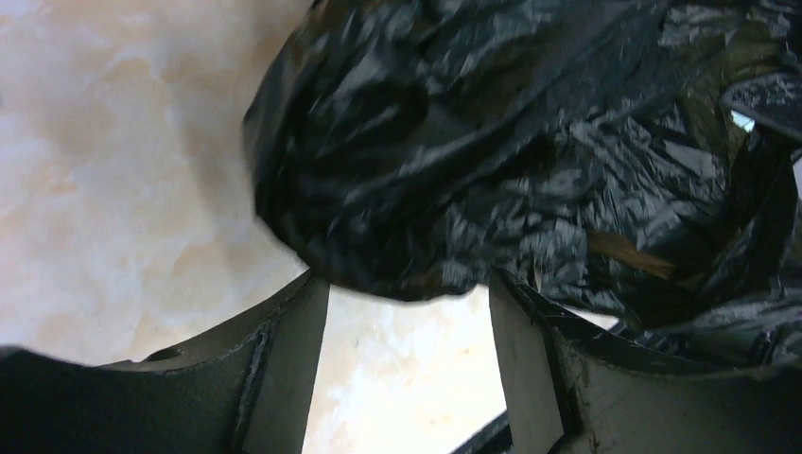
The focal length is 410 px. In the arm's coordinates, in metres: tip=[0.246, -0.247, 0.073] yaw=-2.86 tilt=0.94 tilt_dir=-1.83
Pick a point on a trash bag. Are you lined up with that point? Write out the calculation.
Trash bag: at (512, 143)
Spot straight below the gripper: (407, 280)
Offset right in the image ≈ 0.031 m
Offset up in the image ≈ 0.049 m
Image right, in the arm's axes = (cos(yaw), sin(yaw)) = (cos(-2.86), sin(-2.86)) = (-0.961, -0.278)
Image up, in the arm's axes = (-sin(yaw), cos(yaw)) = (0.278, -0.961)
Move = offset right × image right + offset up × image up = 0.031 × (-0.961, -0.278) + 0.049 × (0.278, -0.961) = (-0.016, -0.056) m
Target = tip + move = (0.246, -0.247) + (-0.016, -0.056) = (0.230, -0.303) m
Distance to move = √((-0.016)² + (-0.056)²) = 0.058 m
Lined up (within 0.02 m)? 0.058 ≥ 0.02, so no
